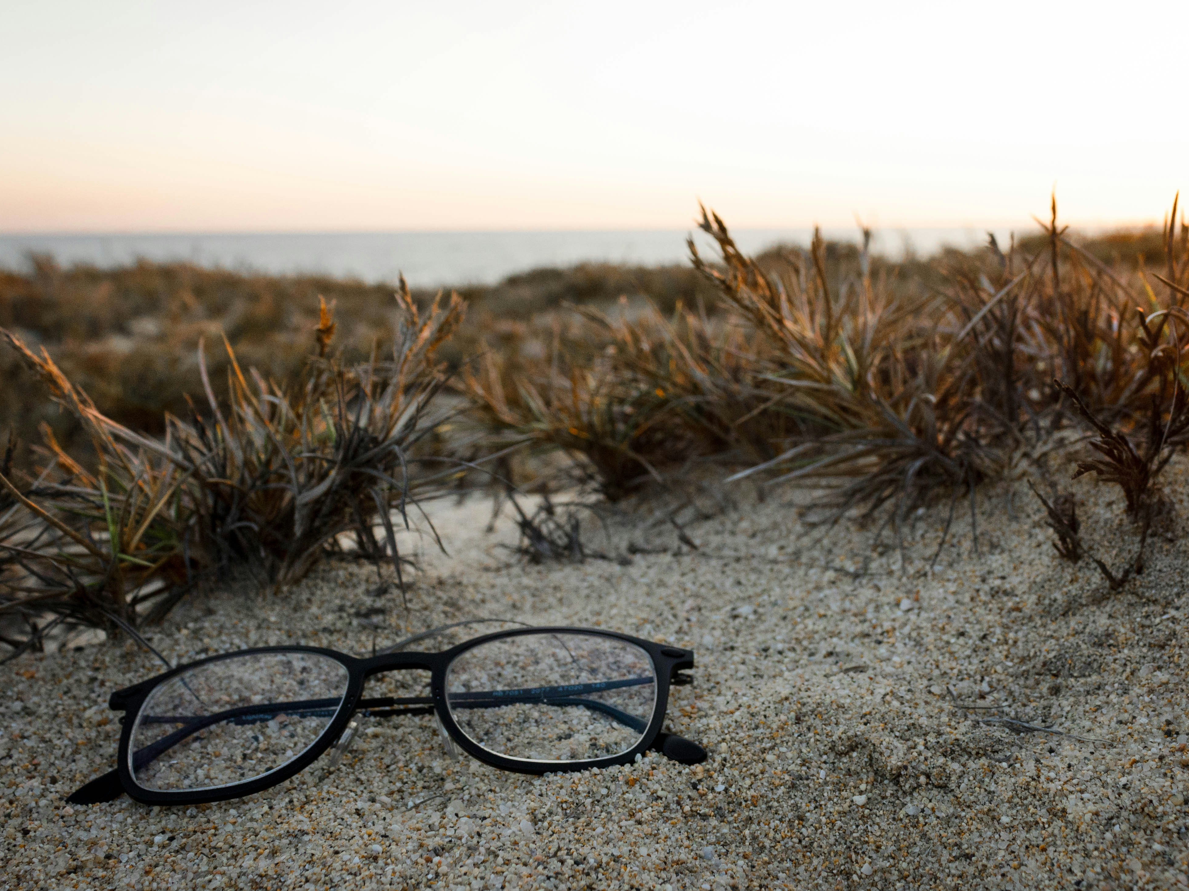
Q: For this image, determine the depth of the black eyeglass frame @ (353,703). Measure in centimeters.
A: about 21.1 cm
Q: what is distance of point (638,686) to the camera
Measure in centimeters.
A: about 21.8 cm
Q: Could you check if the eyeglasses @ (324,699) is closer to the camera than 10 cm?
A: no
Q: Which is at less depth: the eyeglass lens @ (234,720) or point (276,602)?
A: the eyeglass lens @ (234,720)
Q: the depth at point (814,745) in centimeters?
A: about 19.5 cm
